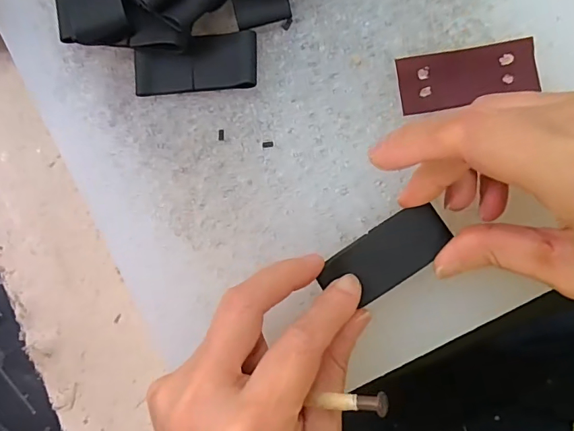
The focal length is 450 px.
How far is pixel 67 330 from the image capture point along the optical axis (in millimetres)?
251

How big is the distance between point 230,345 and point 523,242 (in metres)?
0.118

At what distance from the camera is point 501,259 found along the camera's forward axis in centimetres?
17.9

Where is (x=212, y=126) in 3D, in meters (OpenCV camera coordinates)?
(-0.037, -0.044, 0.224)

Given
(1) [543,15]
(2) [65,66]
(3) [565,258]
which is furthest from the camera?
(2) [65,66]

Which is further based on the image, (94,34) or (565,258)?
(94,34)

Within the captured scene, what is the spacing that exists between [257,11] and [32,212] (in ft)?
0.555

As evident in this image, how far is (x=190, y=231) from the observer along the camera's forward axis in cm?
22.3

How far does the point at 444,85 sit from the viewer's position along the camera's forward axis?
20.8 centimetres

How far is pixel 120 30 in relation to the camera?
0.217 metres

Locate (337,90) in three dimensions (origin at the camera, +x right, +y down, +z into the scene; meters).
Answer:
(0.024, -0.060, 0.217)

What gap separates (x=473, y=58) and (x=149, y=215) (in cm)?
17.2

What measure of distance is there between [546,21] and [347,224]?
0.129m

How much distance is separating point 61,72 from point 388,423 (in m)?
0.310

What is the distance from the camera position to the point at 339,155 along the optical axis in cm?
21.6

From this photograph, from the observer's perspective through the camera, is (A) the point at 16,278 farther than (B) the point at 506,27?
Yes

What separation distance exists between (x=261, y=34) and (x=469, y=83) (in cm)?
10.2

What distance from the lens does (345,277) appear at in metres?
0.202

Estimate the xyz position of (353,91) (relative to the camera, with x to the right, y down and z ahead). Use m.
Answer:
(0.032, -0.060, 0.216)

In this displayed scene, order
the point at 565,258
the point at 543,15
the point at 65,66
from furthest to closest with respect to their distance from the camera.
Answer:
1. the point at 65,66
2. the point at 543,15
3. the point at 565,258

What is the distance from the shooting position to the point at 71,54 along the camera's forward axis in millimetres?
237

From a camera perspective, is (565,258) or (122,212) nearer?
(565,258)

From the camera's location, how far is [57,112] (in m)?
0.235
